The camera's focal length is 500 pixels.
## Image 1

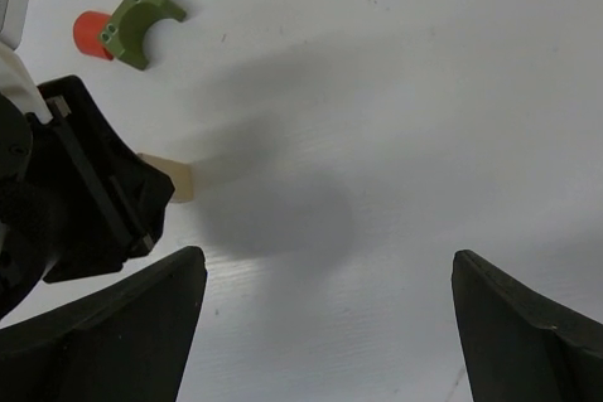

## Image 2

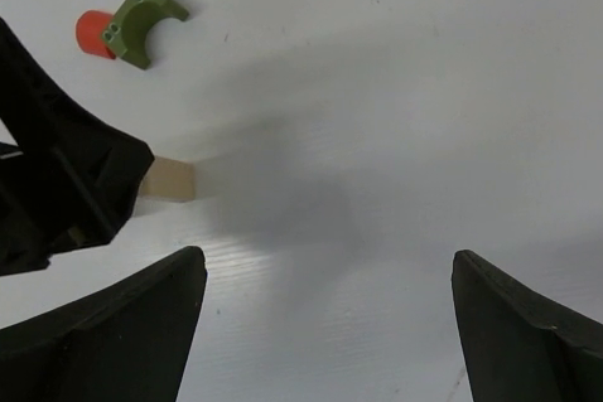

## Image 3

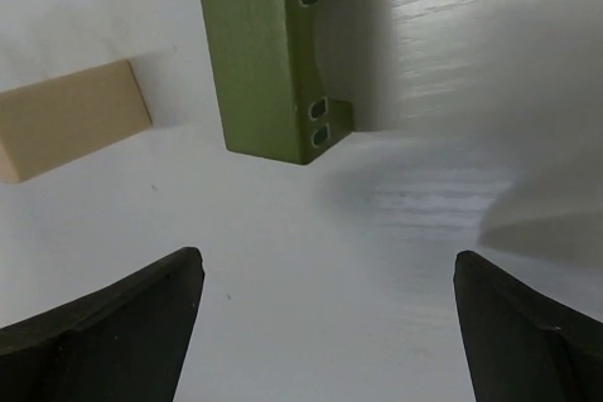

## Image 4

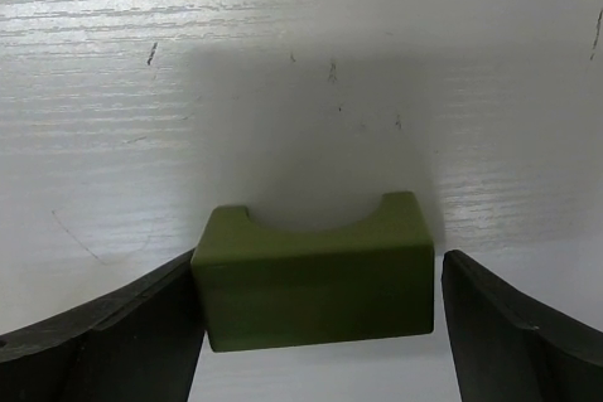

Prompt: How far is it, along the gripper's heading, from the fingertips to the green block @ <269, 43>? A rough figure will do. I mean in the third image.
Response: Close to 3 cm.

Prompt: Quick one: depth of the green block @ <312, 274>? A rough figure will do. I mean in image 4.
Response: It's 12 cm away.

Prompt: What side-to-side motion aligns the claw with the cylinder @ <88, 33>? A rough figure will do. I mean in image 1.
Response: It's 20 cm to the left.

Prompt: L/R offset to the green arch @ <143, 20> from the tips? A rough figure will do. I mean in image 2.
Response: I'd say 15 cm to the left.

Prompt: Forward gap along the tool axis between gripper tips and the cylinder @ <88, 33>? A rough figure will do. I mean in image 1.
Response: 27 cm ahead.

